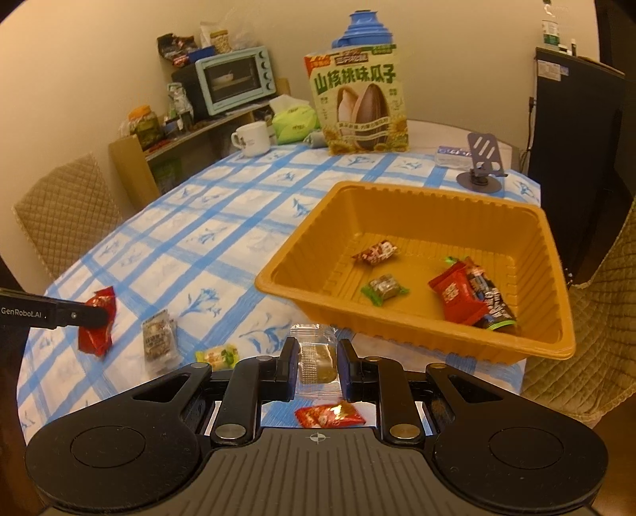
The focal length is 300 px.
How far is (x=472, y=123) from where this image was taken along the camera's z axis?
100.1cm

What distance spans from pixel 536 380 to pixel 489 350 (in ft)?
1.536

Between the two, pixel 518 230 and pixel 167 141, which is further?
pixel 167 141

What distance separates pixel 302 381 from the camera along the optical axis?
127mm

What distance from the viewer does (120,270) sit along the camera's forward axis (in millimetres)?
460

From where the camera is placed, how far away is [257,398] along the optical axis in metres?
0.073

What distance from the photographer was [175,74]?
1138 millimetres

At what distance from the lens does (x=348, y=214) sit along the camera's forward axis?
39.5cm

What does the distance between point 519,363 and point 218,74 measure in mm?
1571

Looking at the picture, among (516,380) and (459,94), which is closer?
(516,380)

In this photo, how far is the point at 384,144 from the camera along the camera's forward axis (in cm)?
62.6

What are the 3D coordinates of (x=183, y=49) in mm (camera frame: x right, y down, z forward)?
(-714, -1196, 1114)

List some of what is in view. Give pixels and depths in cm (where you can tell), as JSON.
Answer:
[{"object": "clear-wrapped brownish snack", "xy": [318, 357]}, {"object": "small red candy", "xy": [330, 414], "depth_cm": 21.4}, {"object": "small yellow-green candy", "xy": [217, 355], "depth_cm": 27.9}, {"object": "small oven", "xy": [236, 77], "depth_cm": 125.1}]

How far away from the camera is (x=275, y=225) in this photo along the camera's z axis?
46.5cm

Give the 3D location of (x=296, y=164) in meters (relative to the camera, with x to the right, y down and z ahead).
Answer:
(-0.051, -0.259, 0.661)

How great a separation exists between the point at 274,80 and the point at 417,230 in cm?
151.6

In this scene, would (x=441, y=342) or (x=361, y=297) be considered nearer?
(x=441, y=342)

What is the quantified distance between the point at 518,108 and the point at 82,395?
4.816 ft
